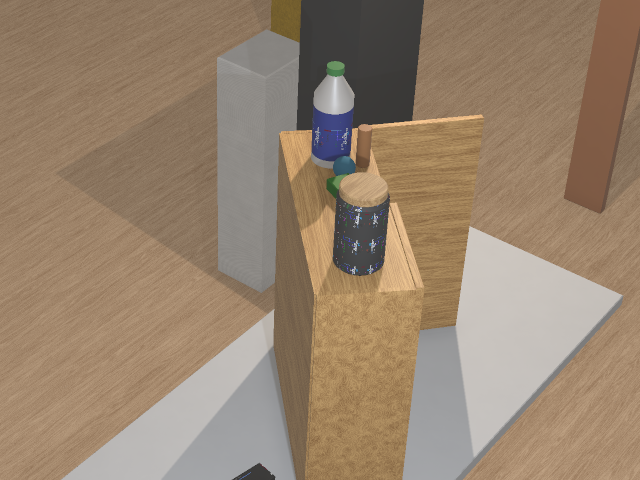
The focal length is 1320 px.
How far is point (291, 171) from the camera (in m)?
2.309
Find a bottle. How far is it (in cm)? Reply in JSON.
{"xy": [332, 117], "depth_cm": 225.8}
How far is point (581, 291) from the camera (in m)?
2.902
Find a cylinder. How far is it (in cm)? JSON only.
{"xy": [363, 146], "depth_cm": 229.9}
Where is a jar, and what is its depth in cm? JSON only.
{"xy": [361, 224], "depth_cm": 201.7}
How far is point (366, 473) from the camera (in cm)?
230.3
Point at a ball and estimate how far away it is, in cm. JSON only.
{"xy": [344, 166], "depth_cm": 227.0}
